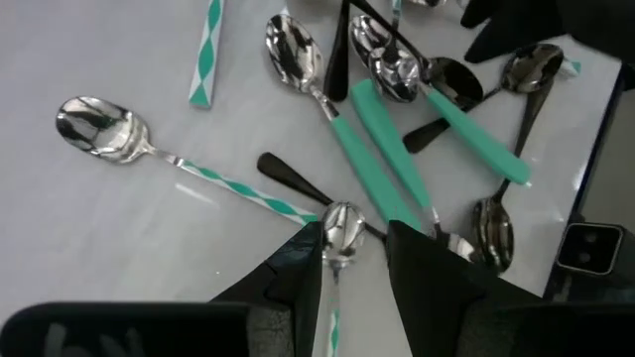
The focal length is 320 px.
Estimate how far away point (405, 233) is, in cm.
9.1
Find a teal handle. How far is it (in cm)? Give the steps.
Position in the image: (371, 109)
Edge pixels: (357, 84), (423, 206)
Apparent size = √((423 − 357)² + (206 − 84)²) = 139 px
Real size ≈ 10.7 cm
Distance = focal length × real size / apparent size = 320 × 10.7 / 139 = 24.6 cm
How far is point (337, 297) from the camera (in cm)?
23.9
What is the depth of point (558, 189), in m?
0.294
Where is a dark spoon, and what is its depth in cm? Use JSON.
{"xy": [272, 167], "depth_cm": 23.5}
